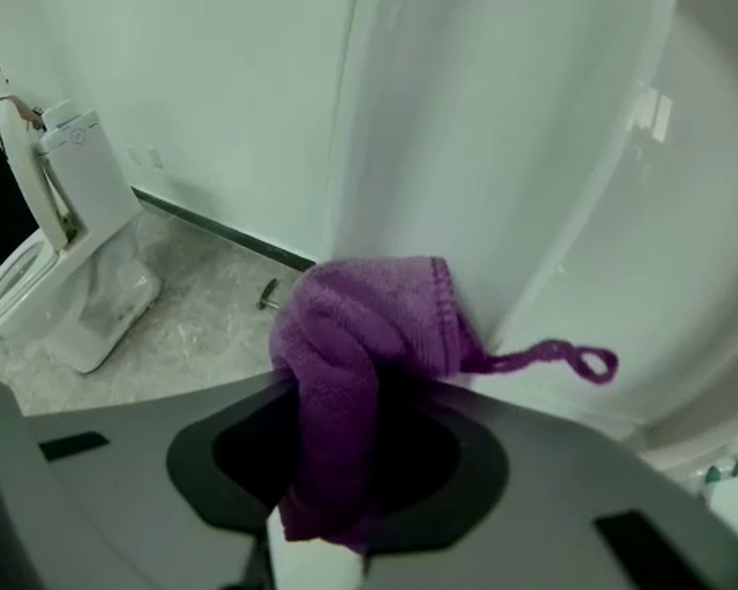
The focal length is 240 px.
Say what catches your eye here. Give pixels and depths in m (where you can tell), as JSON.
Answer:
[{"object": "raised toilet seat", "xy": [36, 179]}, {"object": "purple cloth", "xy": [359, 337], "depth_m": 0.100}]

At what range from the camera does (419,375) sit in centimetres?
10.6

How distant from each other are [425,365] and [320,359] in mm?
45

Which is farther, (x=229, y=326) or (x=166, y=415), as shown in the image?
(x=229, y=326)

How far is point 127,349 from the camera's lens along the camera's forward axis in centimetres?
65.5

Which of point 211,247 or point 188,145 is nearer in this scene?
point 188,145

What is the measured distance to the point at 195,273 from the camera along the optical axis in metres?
0.871

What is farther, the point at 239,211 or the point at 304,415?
the point at 239,211

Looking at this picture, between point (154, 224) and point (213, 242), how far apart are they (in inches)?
18.93

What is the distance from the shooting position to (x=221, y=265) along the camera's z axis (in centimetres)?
90.6

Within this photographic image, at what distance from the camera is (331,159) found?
1.611 feet

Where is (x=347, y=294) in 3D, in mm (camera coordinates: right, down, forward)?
(-9, 0, 101)

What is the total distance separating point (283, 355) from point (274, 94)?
573mm

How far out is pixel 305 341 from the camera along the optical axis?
0.099 meters

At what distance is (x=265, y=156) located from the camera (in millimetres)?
551

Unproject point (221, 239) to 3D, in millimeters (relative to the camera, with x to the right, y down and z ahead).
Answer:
(-682, -242, 990)

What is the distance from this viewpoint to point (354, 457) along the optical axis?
0.093 metres

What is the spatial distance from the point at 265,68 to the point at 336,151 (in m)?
0.249
